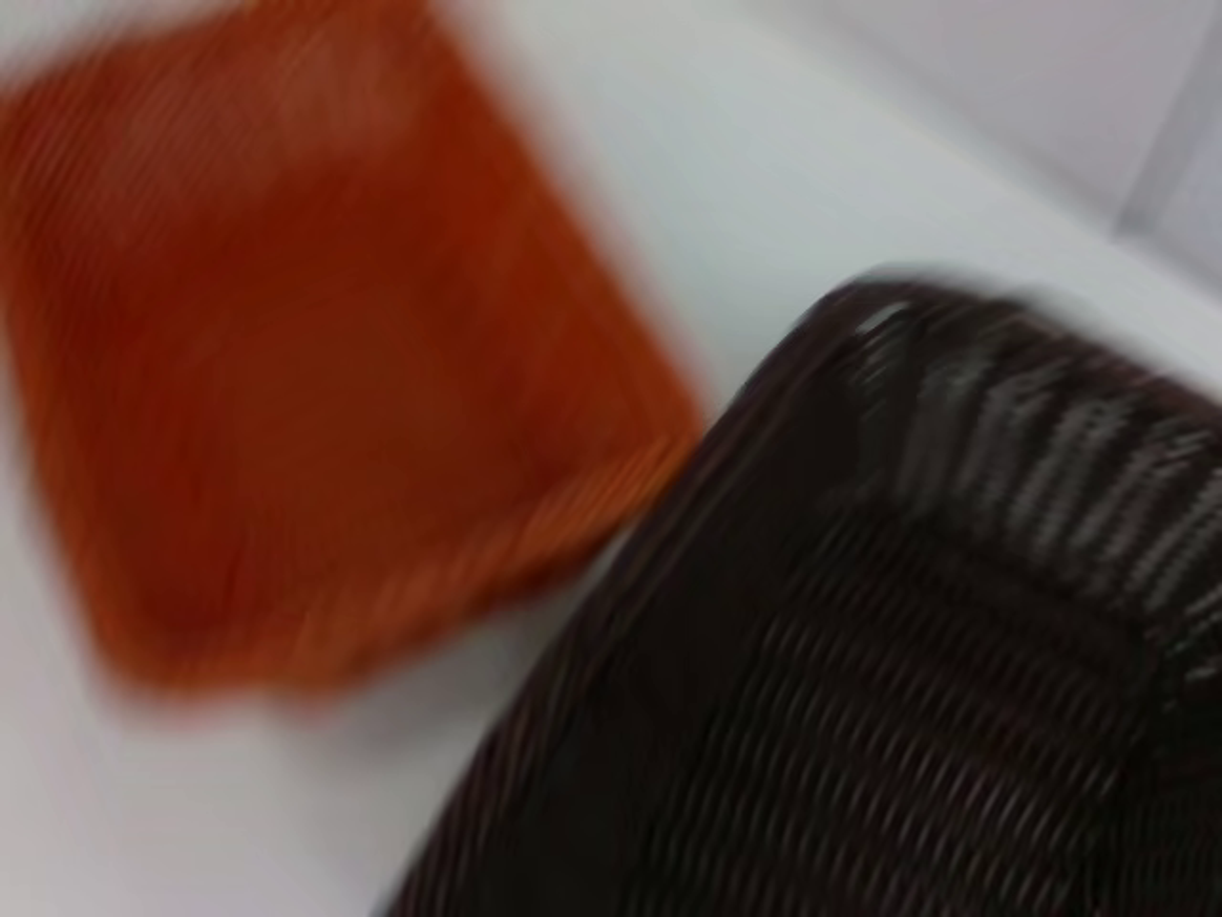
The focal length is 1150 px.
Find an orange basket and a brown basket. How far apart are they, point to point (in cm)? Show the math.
Orange basket: pixel (325, 344), depth ≈ 49.7 cm
Brown basket: pixel (900, 648), depth ≈ 40.9 cm
Gap in the image plane ≈ 25.3 cm
Depth gap = 49.7 − 40.9 = 8.8 cm
Total distance = √(gap in the image plane² + depth gap²) = √(25.3² + 8.8²) = 26.8 cm
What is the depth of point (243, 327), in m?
0.50
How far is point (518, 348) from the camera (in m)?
0.46
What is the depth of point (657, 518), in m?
0.34
